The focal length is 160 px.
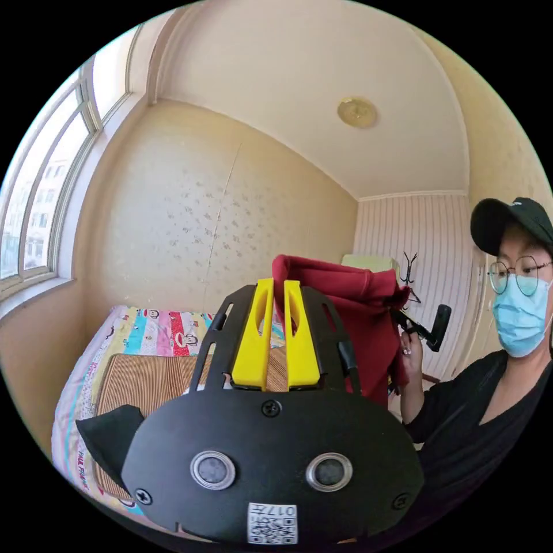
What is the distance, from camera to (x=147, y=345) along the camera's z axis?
0.870 metres

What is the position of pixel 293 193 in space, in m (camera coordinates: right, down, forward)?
(0.191, -1.235, 2.091)

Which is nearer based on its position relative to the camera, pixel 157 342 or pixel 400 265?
pixel 157 342

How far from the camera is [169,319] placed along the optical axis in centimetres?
131.7

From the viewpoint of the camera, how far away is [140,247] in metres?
1.237

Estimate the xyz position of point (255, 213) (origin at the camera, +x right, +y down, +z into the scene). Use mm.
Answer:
(-296, -814, 1848)

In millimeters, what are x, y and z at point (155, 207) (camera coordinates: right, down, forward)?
(-1258, -744, 1247)

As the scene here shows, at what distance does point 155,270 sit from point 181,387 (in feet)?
4.026

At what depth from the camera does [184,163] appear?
1.291 m

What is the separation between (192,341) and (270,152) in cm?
238.1

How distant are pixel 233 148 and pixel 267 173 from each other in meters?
0.552

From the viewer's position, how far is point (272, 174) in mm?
1876

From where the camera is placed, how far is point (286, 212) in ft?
6.799

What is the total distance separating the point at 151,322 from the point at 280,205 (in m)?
1.992

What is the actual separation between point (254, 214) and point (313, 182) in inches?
47.26

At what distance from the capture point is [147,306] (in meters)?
1.350

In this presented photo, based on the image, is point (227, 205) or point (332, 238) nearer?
point (227, 205)

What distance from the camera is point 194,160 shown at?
1.341 m

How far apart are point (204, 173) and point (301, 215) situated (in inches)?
55.36

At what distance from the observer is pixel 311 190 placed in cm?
226.2

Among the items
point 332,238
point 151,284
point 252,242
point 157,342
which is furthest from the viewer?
point 332,238

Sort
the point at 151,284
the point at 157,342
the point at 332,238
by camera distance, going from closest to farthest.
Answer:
the point at 157,342, the point at 151,284, the point at 332,238

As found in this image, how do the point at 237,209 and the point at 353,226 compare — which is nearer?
the point at 237,209
